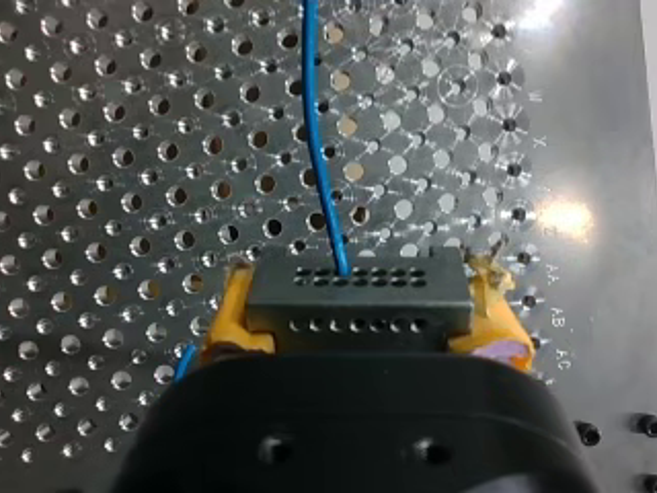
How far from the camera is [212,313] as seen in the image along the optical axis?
0.987ft

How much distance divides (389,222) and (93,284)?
14.4 cm

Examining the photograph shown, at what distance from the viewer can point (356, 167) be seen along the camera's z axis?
0.964 feet

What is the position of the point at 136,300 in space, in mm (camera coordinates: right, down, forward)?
(-92, 26, 302)

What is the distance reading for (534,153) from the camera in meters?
0.290

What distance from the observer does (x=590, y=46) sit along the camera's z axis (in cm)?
28.5

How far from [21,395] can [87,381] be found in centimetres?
3.3

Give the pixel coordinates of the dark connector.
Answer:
(356, 292)

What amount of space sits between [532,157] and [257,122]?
13.1 centimetres

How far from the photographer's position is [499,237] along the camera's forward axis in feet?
0.960

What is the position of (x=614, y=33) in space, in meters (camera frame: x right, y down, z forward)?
(0.133, -0.099, 0.285)

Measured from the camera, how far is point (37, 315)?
1.000ft

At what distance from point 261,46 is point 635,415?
0.252 meters

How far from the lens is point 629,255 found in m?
0.291

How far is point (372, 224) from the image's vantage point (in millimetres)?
295
